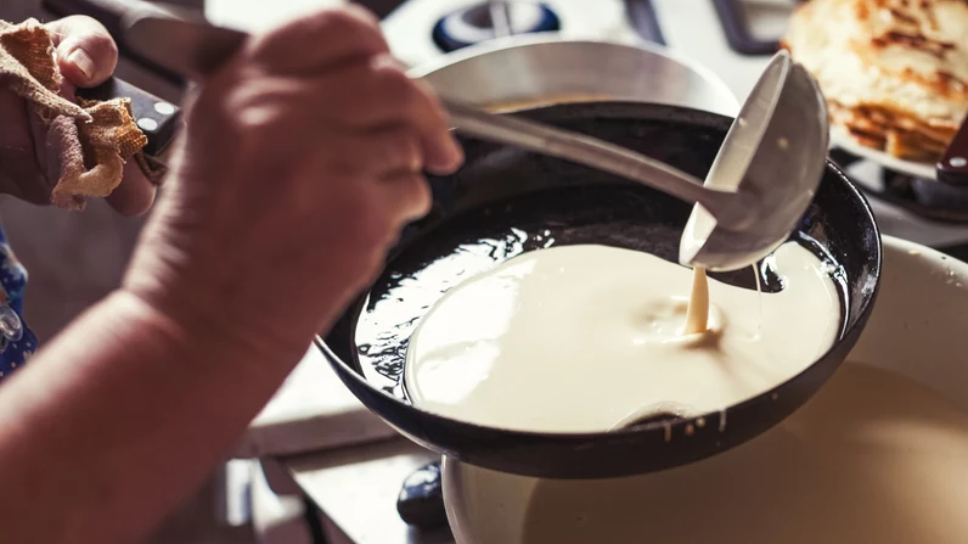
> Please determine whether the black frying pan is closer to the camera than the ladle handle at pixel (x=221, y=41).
Nope.
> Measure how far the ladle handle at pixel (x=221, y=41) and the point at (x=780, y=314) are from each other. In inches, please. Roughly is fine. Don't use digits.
Eleven inches.
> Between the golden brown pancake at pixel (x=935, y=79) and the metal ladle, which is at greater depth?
The golden brown pancake.
